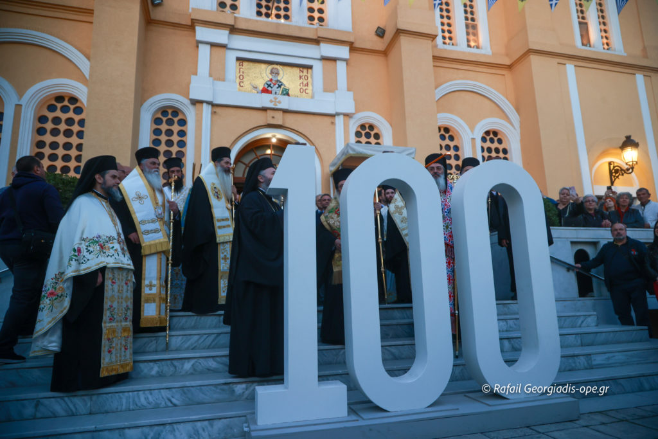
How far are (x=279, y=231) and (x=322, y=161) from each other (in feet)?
22.3

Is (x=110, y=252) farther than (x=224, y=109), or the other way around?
(x=224, y=109)

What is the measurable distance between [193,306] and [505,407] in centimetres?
336

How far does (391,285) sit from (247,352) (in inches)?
119

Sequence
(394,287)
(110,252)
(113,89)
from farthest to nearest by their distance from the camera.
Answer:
(113,89) → (394,287) → (110,252)

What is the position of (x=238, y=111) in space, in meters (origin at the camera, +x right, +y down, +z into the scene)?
(-2.21, -2.62, 9.75)

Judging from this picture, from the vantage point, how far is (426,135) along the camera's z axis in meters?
10.0

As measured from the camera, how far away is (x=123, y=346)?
3.33 metres

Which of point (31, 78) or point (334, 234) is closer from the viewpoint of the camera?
point (334, 234)

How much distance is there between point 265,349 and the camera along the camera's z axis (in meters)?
3.35

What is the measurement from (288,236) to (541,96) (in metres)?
11.0

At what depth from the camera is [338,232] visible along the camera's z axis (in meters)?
4.77

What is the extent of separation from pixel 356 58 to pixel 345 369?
9300 mm

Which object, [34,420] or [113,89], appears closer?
[34,420]

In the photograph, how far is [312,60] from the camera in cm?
1048

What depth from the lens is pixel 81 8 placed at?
9047 millimetres

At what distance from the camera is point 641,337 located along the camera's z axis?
4883 millimetres

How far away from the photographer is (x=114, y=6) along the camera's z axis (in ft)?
28.3

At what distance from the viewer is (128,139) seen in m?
8.26

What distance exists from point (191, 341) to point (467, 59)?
11.1 metres

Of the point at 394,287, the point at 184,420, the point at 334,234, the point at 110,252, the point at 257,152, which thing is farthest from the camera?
the point at 257,152

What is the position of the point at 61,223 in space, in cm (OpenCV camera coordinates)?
(-221, 3, 332)

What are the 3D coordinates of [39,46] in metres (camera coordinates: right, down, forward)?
(-6.43, -3.84, 8.93)
